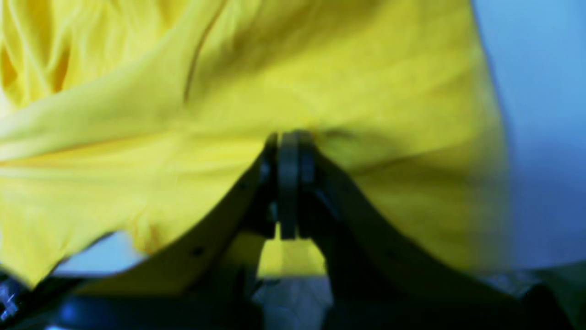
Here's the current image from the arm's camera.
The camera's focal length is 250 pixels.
Find the real distance, not the image one, between the fabric at (x=320, y=68) and the spot at pixel (x=366, y=65). Round it.
The estimated distance from the spot at pixel (x=366, y=65) to the fabric at (x=320, y=68) is 1 in.
Give the depth of the spot at pixel (x=252, y=82) relative to the camera. Round it.
In this image, the depth of the spot at pixel (x=252, y=82) is roughly 5 in.
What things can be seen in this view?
A yellow cloth, a pale surface beneath it and a dark gripper are in view.
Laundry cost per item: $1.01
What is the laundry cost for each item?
$1.01 per item
For this image, determine the depth of the fabric at (x=320, y=68). Round it.
The fabric at (x=320, y=68) sits 5 in from the camera.
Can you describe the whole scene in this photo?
A wrinkled yellow cloth is spread over a pale, bluish-white surface, with folds running across it. Dark gripper fingers reach up from the bottom edge and come together over the cloth.
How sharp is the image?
The image is blurry and soft, with little fine detail.
